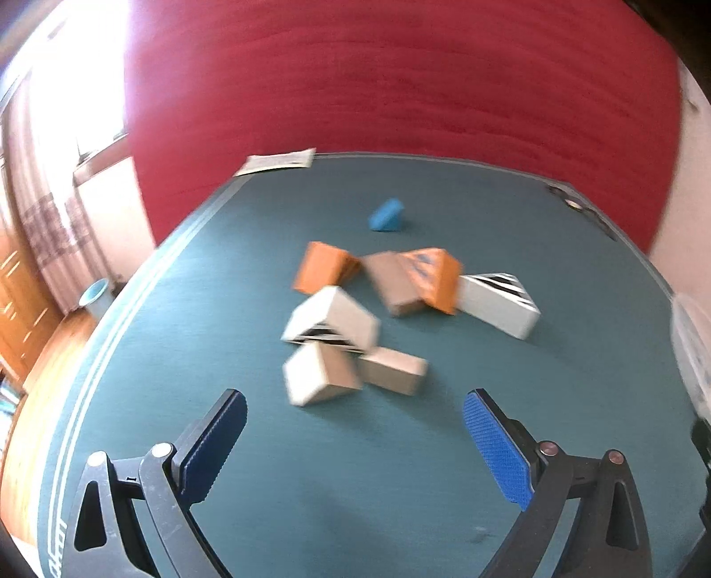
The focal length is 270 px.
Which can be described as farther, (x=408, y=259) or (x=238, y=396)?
(x=408, y=259)

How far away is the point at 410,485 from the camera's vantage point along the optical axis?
11.6 centimetres

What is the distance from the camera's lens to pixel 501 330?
182mm

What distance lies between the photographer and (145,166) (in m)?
0.537

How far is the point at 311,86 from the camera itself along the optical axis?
427mm

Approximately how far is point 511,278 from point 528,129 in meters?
0.534

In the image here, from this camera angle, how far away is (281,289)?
0.218 meters

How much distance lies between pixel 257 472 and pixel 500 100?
70.3 cm

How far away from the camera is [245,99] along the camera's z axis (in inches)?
17.37

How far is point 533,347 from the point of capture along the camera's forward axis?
17.0 cm

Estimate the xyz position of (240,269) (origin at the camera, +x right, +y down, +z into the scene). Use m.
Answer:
(-0.110, -0.041, 0.239)

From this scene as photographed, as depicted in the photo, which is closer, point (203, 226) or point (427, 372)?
point (427, 372)

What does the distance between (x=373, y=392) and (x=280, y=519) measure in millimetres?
89

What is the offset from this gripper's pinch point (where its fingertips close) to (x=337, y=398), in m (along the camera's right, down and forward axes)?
(-0.011, 0.014, 0.021)

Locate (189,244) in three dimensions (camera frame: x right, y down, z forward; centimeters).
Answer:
(-20.2, -8.2, 27.9)

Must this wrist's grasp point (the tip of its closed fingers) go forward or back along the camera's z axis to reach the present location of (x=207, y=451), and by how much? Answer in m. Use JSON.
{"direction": "back", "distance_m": 0.061}

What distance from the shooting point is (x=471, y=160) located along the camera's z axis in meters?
0.499

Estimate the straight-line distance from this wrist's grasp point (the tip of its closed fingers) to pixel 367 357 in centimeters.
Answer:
1.8

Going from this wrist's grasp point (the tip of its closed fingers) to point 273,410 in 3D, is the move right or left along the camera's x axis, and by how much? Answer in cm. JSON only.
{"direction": "left", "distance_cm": 4.8}

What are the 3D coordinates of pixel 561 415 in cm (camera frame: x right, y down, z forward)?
(13.1, 6.5, 13.2)

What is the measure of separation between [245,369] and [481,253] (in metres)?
0.233

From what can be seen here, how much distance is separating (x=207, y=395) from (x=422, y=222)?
0.872 ft

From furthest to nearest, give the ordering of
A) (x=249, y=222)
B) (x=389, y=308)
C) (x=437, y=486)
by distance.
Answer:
(x=249, y=222)
(x=389, y=308)
(x=437, y=486)

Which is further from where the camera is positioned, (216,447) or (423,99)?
(423,99)

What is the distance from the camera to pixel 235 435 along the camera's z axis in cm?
9.1

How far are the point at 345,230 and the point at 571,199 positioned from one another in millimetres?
453

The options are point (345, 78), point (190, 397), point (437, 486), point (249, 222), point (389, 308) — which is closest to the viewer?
point (437, 486)
